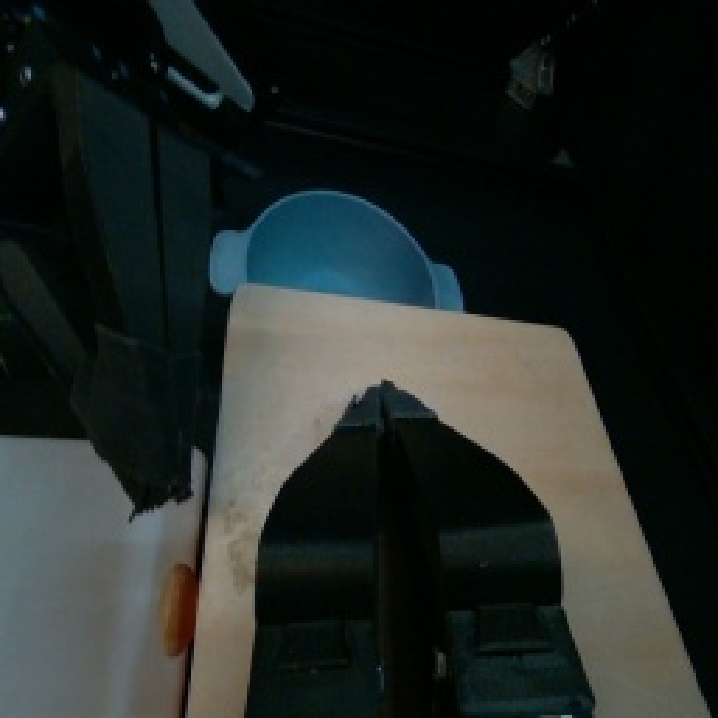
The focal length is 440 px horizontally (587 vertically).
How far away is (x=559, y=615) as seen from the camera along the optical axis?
0.234 feet

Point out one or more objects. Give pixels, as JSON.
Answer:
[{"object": "bowl", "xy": [332, 242]}]

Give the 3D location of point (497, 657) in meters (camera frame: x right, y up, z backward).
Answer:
(0.022, -0.034, -0.067)

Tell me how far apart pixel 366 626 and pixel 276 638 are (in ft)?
0.048

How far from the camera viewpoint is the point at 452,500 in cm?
8.0

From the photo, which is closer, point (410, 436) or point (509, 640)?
point (509, 640)

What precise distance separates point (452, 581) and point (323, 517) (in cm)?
2.3

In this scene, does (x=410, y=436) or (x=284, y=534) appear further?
(x=410, y=436)

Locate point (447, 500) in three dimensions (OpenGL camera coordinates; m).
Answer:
(0.017, -0.019, -0.080)

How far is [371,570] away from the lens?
2.83 inches

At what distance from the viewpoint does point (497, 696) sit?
0.064 meters

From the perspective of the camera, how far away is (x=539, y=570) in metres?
0.071

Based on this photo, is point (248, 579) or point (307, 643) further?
point (248, 579)

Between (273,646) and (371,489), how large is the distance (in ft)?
0.090

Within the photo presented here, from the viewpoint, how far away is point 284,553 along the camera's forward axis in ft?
0.238

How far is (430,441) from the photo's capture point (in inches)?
3.91

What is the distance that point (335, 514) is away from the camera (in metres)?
0.078
